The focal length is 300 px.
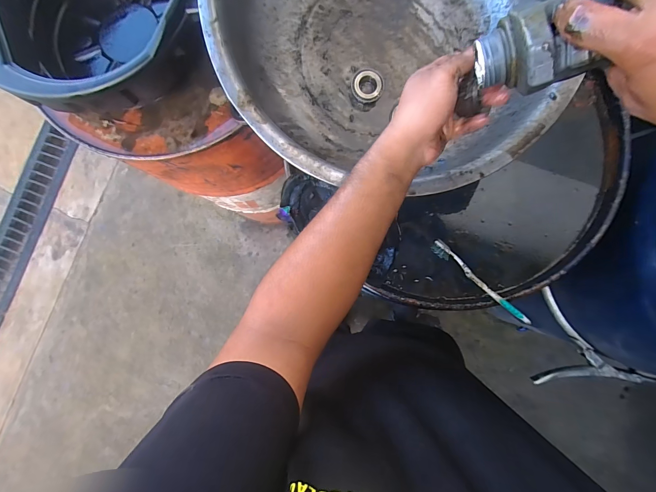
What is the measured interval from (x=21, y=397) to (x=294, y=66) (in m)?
2.000

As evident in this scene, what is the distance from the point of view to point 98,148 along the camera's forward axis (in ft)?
1.861

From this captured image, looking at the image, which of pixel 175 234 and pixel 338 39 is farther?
pixel 175 234

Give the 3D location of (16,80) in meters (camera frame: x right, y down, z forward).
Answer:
(-0.481, -0.255, 0.468)

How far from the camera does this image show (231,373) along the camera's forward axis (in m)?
0.228

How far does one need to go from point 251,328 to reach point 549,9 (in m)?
0.344

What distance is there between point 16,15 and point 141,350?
1.280 m

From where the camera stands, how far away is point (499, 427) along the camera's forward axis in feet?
0.894

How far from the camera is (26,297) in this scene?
60.52 inches

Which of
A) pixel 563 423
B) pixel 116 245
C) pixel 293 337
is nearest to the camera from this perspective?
pixel 293 337

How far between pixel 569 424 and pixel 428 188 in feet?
4.766

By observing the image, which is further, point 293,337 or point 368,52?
point 368,52

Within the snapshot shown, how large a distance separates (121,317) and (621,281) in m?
1.779

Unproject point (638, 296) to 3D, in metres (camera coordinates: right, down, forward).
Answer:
(0.539, 0.088, 0.529)

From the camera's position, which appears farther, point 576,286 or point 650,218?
point 576,286

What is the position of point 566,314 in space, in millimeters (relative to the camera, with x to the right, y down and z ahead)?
(574, 164, 731)

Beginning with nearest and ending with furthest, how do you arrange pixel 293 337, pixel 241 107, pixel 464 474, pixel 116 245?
pixel 464 474 → pixel 293 337 → pixel 241 107 → pixel 116 245

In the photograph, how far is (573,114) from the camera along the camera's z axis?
523mm

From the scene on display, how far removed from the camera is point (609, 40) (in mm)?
188

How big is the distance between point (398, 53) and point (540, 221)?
0.379 metres

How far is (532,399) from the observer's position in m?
1.247

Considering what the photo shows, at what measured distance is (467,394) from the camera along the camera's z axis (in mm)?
313

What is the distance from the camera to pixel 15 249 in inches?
64.99
